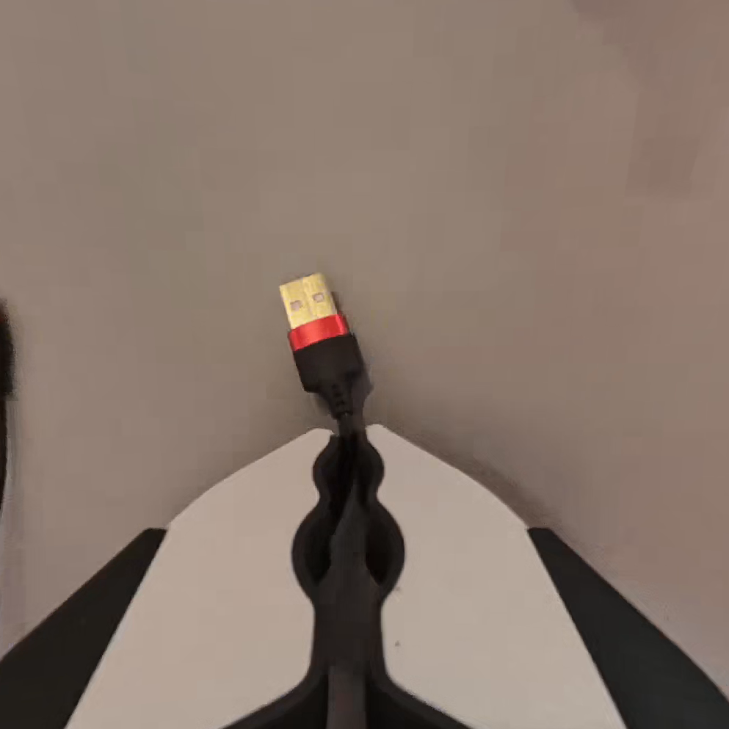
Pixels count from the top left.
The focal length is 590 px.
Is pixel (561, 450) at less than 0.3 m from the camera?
Yes.
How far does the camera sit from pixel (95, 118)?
0.192 m.
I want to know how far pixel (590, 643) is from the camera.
0.070 m.
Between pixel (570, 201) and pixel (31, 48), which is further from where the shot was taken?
Pixel (31, 48).
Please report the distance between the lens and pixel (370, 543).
0.100 m.
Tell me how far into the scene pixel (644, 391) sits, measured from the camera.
0.136 m.
